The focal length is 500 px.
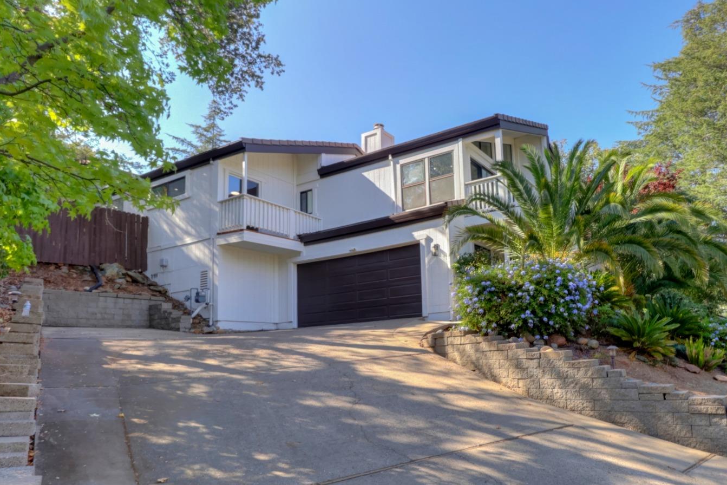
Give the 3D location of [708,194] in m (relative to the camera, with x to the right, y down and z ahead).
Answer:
(13.16, -1.85, 18.94)

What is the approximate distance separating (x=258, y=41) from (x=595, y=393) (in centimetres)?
1346

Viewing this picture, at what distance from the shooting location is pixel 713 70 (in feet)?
72.4

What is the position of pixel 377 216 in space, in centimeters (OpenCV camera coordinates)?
(44, -81, 1546)

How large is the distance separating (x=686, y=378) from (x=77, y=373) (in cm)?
901

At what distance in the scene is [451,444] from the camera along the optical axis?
525 centimetres

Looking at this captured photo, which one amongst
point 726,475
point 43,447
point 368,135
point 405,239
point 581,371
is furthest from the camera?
point 368,135

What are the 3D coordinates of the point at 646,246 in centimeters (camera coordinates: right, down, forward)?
(577, 8, 1014)

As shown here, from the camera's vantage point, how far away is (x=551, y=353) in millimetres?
7116

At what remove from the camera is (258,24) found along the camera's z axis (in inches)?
600

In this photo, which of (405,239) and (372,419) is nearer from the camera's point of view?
(372,419)

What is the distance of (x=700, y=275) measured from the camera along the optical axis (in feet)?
35.5

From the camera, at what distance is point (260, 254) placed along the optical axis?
1600 centimetres

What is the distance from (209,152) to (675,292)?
1318cm

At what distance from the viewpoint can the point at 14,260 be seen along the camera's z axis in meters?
6.55

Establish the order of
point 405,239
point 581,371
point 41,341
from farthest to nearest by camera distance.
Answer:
1. point 405,239
2. point 41,341
3. point 581,371

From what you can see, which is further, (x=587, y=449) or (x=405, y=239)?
(x=405, y=239)

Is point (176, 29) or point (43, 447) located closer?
point (43, 447)

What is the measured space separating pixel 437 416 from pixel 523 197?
5898 millimetres

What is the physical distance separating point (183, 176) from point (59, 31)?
1182cm

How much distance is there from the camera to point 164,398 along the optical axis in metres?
5.93

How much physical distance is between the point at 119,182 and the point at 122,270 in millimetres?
11688

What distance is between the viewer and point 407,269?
14.2 metres
